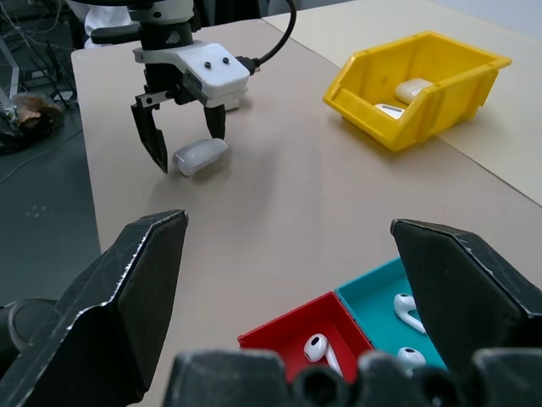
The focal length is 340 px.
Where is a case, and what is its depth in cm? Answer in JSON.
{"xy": [200, 155], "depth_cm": 36.6}
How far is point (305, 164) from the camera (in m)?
0.39
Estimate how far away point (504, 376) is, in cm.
4.8
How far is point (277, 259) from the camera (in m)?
0.29
